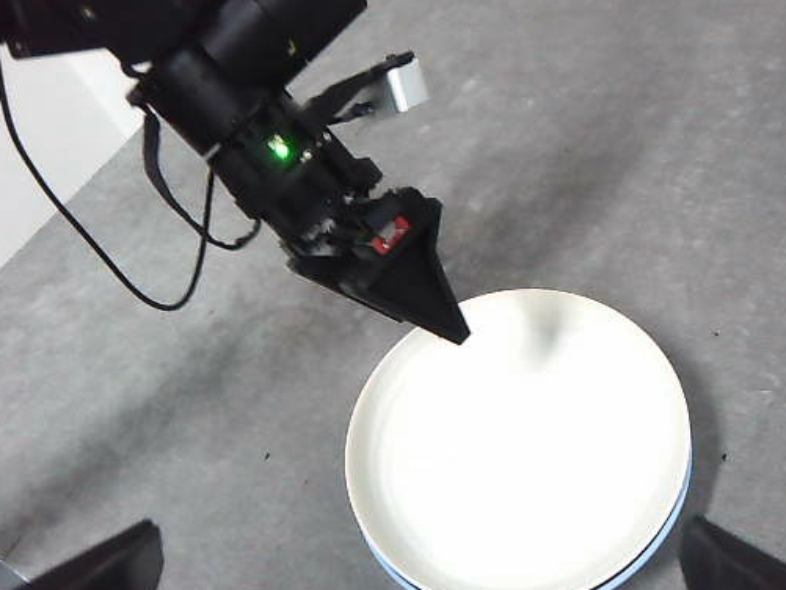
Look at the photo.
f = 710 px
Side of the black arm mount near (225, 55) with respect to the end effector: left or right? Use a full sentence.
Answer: The black arm mount near (225, 55) lies to the gripper's left.
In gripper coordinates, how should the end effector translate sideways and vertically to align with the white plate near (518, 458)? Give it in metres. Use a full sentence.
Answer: In the gripper's frame, pointing the fingers straight at the white plate near (518, 458) calls for a shift of 0.059 metres right and 0.133 metres down.
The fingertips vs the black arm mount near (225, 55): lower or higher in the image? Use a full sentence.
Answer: The fingertips are lower in the image.
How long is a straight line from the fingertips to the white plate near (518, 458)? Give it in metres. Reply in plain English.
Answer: Straight-line range from the fingertips to the white plate near (518, 458): 0.313 metres.
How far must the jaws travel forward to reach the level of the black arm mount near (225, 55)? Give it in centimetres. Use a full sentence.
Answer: Along where the gripper points, the separation between its tips and the black arm mount near (225, 55) is 22.6 centimetres.
